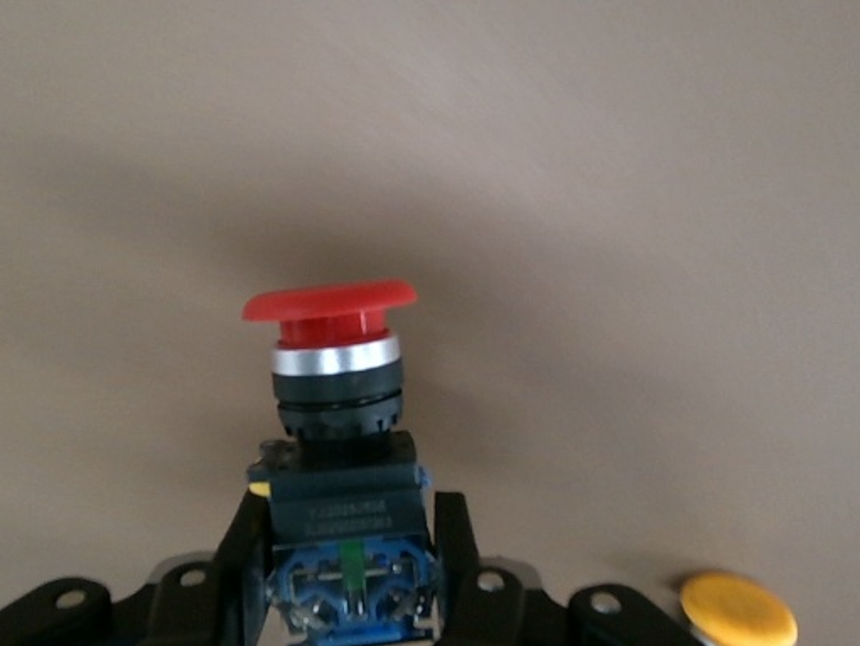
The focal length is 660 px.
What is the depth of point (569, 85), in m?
0.222
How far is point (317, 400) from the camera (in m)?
0.138
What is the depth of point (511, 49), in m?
0.221
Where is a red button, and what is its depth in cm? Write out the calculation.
Pixel: (329, 314)
Opposite edges: (327, 285), (333, 344)
Size in the image = sqrt((333 - 327)**2 + (344 - 285)**2) = 59 px
Physical size ~ 1.3 cm
Depth = focal length * physical size / size in the image = 660 * 1.3 / 59 = 14.5 cm
